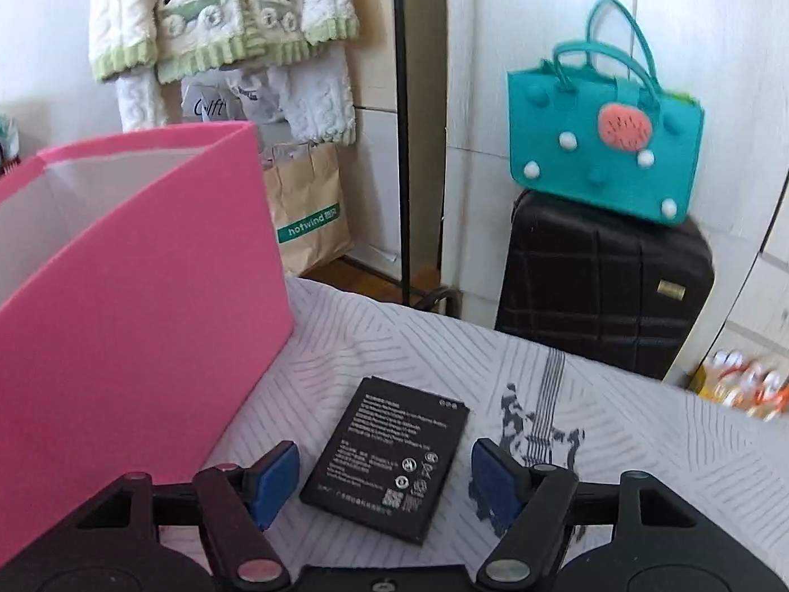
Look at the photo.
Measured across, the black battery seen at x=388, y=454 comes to 4.8 centimeters.
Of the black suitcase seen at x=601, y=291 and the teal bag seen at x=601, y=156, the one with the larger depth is the black suitcase.
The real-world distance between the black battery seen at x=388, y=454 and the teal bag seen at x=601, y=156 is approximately 59.1 centimeters.
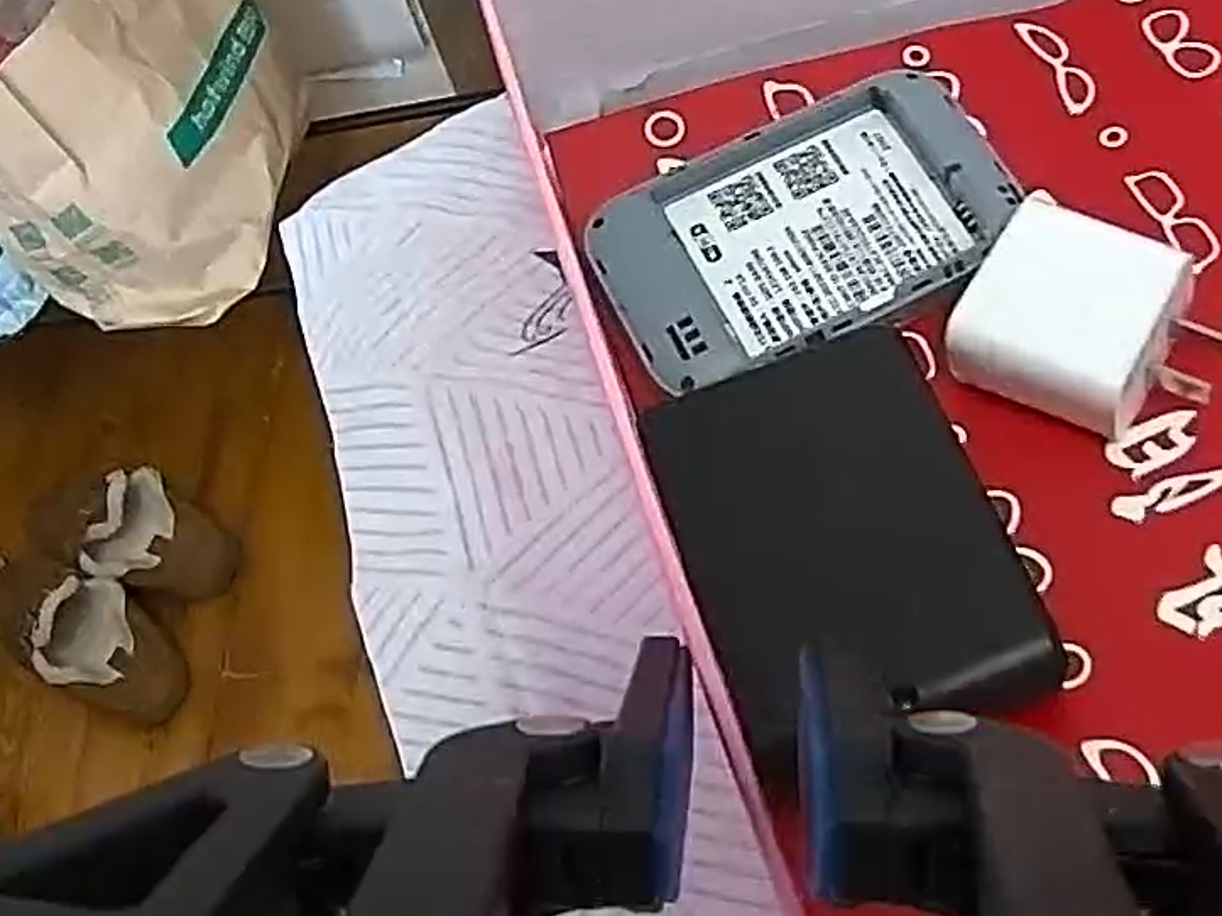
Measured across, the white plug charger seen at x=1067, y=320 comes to 4.6 centimeters.
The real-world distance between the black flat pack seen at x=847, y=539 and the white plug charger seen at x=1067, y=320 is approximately 6.6 centimeters.
